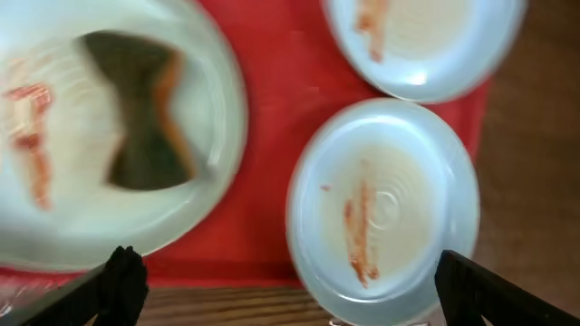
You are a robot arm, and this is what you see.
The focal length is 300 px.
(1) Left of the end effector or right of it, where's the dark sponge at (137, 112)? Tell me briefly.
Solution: For alignment with the dark sponge at (137, 112), the direction of travel is left.
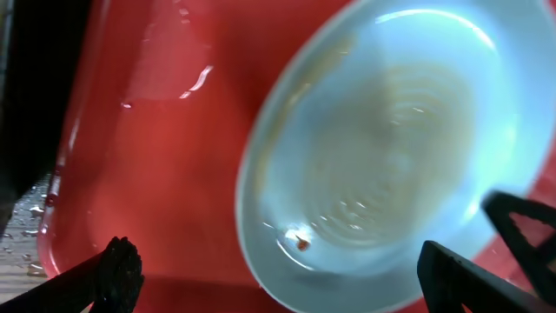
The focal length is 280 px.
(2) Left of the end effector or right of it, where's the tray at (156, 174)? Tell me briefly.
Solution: For alignment with the tray at (156, 174), the direction of travel is left.
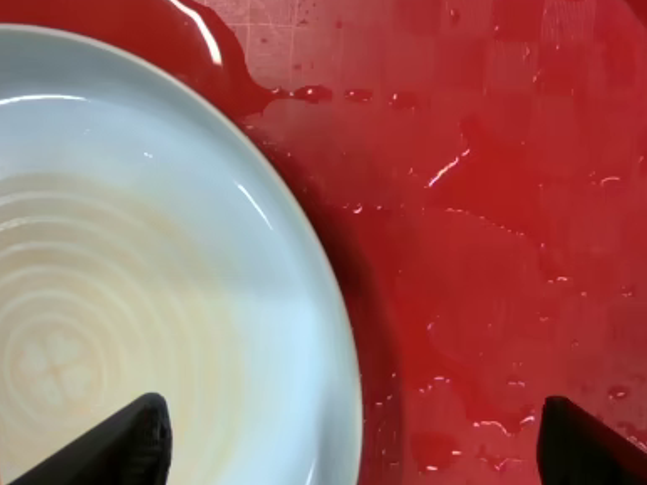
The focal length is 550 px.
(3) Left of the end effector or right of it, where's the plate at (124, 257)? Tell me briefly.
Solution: For alignment with the plate at (124, 257), the direction of travel is left.
